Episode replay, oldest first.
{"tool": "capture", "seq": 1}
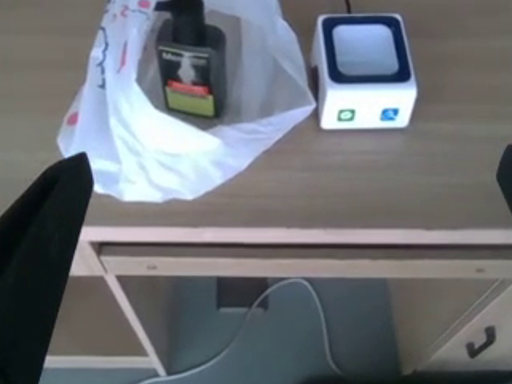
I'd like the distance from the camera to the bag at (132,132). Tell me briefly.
Roughly 43.7 centimeters from the viewpoint.
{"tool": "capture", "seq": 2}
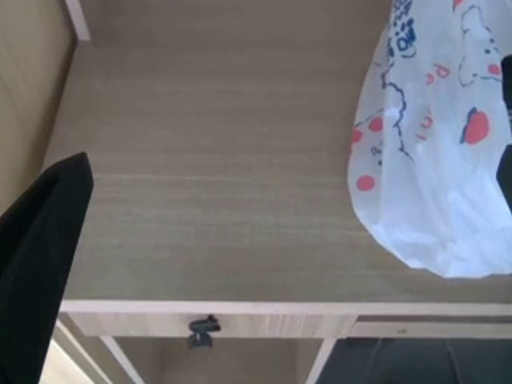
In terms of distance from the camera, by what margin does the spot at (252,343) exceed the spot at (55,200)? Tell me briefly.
My estimate is 92.8 centimeters.
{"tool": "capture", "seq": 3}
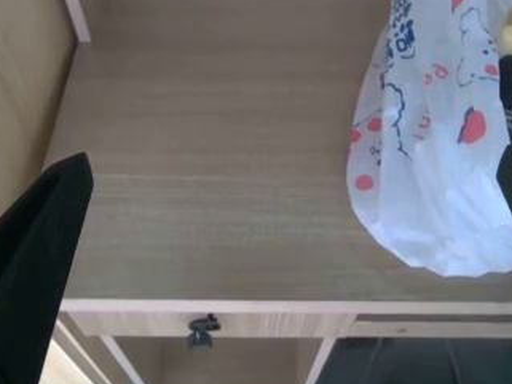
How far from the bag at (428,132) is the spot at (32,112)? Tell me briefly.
That's roughly 38.7 centimeters.
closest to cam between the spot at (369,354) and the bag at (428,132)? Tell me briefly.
The bag at (428,132) sits closer.
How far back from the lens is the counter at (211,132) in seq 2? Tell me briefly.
Around 55.7 centimeters.
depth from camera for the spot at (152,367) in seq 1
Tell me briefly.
Approximately 110.0 centimeters.
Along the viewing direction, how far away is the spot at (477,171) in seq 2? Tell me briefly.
It's about 40.2 centimeters away.
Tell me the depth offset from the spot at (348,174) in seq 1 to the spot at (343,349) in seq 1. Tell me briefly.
Roughly 60.9 centimeters.
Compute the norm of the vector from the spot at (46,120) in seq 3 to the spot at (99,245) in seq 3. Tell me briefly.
17.7 centimeters or so.
